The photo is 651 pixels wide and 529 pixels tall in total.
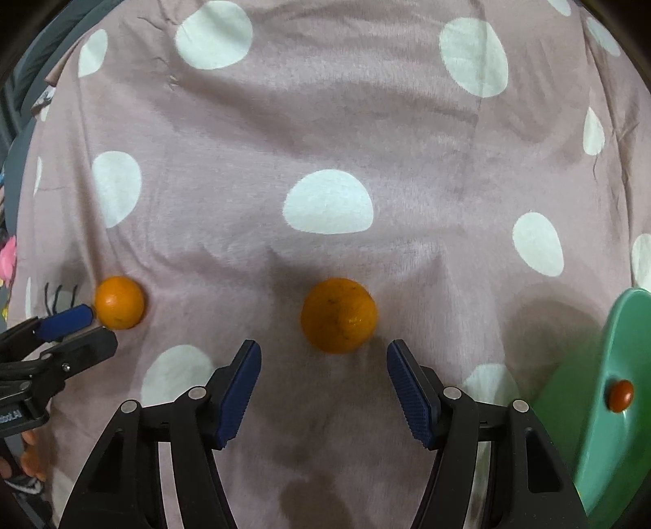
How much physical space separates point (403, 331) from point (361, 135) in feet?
0.457

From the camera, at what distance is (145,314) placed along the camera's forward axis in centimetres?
16.7

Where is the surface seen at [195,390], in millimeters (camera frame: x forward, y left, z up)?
(73, 45, -39)

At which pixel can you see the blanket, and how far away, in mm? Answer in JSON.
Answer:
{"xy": [325, 121], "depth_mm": 156}

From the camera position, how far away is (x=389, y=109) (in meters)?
0.146

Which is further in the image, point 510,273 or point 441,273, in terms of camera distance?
point 510,273

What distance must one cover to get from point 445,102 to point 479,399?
0.191 meters

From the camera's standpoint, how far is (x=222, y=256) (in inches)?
6.19

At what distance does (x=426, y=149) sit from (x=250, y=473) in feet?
0.810

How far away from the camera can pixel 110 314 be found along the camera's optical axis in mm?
134

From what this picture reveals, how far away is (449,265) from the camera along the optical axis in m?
0.131

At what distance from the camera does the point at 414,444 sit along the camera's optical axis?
0.096m

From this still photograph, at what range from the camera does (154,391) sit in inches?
5.21

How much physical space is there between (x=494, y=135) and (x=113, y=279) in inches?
12.98

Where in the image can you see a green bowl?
(610, 349)

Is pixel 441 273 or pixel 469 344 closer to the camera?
pixel 469 344

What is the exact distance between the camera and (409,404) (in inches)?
3.05

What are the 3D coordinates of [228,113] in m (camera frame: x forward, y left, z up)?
(0.151, 0.073, 0.127)

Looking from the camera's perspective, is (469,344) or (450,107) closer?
(469,344)

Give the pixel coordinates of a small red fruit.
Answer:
(620, 396)
